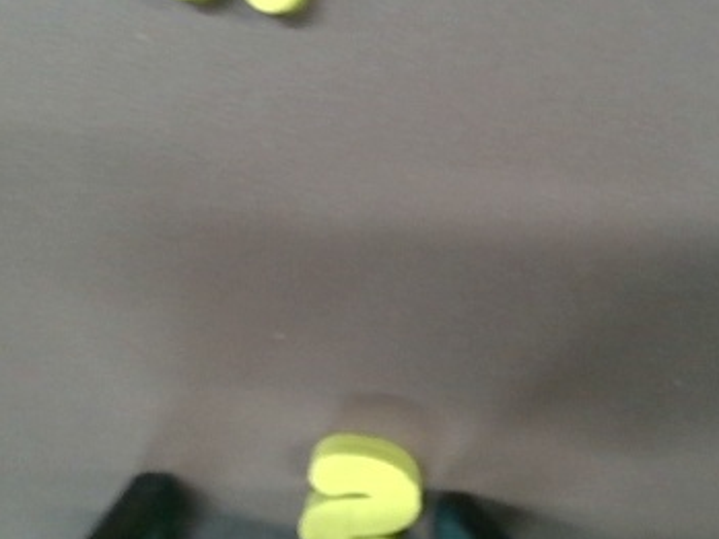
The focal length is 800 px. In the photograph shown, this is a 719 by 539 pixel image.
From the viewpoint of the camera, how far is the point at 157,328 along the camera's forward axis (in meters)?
0.14

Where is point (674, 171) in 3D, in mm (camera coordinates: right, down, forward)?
(50, -16, 126)

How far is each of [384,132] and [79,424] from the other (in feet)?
0.26

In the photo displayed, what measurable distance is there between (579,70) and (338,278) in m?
0.05

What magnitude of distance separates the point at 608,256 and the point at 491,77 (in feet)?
0.12

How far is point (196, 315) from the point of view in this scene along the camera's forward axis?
143mm

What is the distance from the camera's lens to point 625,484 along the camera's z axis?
0.14 metres

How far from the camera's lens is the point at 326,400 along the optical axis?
145mm

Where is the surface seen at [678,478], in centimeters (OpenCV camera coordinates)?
(5.6, 3.7, 14.1)

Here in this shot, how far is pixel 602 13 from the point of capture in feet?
0.40

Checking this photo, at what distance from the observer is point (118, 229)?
0.14 meters

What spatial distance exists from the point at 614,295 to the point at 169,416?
3.26 inches

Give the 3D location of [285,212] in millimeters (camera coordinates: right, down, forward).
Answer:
(-13, -10, 136)

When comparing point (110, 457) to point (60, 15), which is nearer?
point (60, 15)

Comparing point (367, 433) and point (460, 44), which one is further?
point (367, 433)

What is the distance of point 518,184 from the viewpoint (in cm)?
13.0

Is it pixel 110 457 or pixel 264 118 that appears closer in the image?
pixel 264 118

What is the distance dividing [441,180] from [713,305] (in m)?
0.05

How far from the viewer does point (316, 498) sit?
14.4 cm

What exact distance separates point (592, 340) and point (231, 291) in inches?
2.47

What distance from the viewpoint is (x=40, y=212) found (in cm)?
14.2
